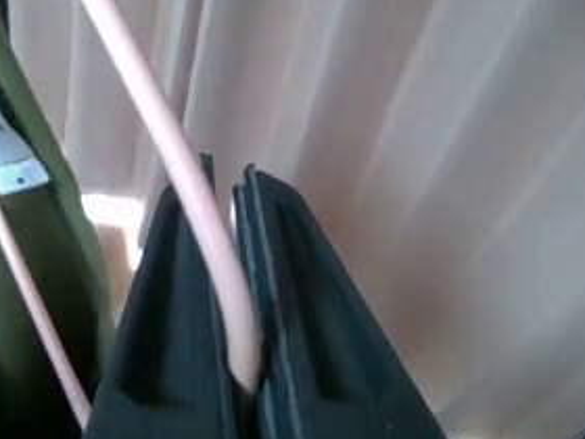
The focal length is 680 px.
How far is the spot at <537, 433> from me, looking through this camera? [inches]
45.4 inches

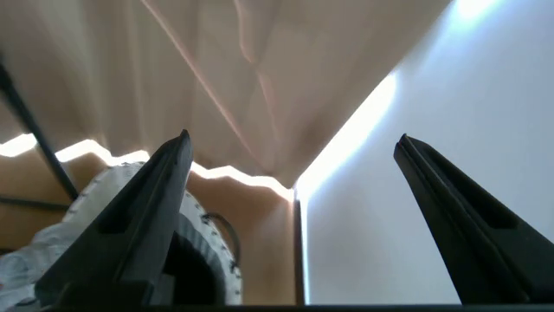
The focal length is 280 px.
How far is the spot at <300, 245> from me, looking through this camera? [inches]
41.9 inches

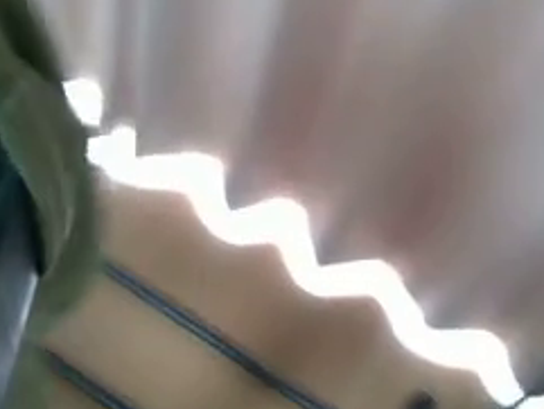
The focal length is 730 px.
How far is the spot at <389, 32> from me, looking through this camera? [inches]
32.2 inches

